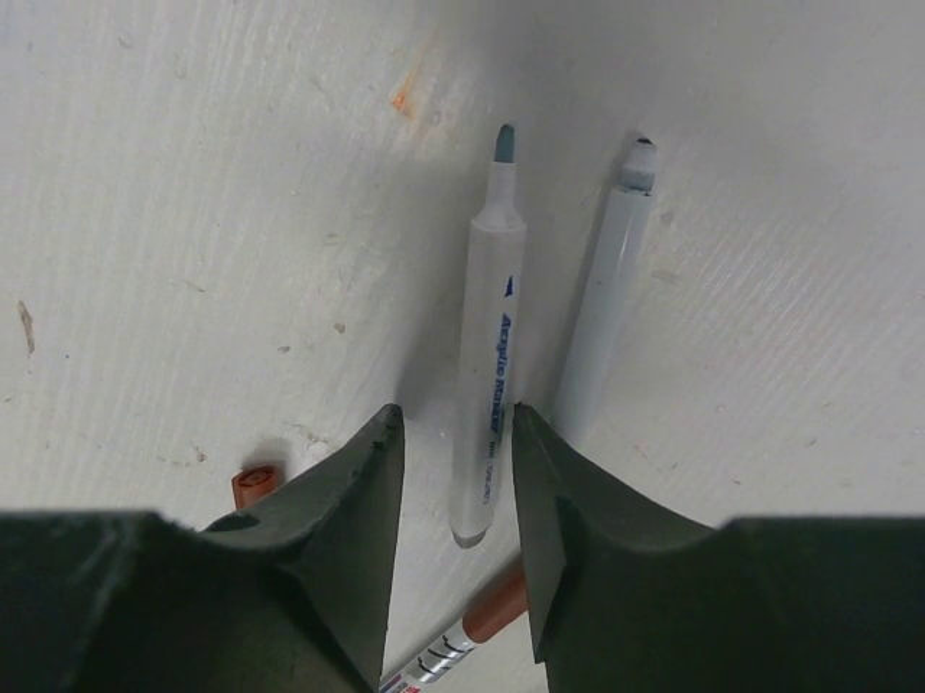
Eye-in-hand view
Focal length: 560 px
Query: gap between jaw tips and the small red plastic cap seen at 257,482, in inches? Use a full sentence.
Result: From the end effector fingertips to the small red plastic cap seen at 257,482 it is 2.4 inches.
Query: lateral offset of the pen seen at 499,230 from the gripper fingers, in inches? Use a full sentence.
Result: The left/right displacement of the pen seen at 499,230 relative to the tool tip is 0.4 inches right.
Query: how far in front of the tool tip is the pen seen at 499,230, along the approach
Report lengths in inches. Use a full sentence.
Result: To be level with the pen seen at 499,230, the gripper must still advance 0.8 inches.
